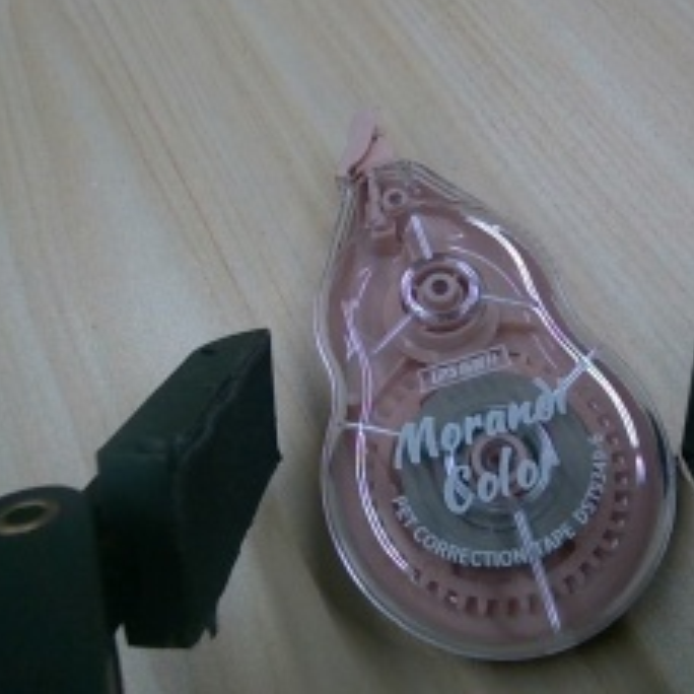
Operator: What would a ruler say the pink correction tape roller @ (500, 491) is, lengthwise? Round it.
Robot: 7 centimeters.
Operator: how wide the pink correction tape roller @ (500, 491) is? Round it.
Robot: 5 centimeters.
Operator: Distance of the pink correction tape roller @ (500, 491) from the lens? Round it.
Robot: 9 centimeters.
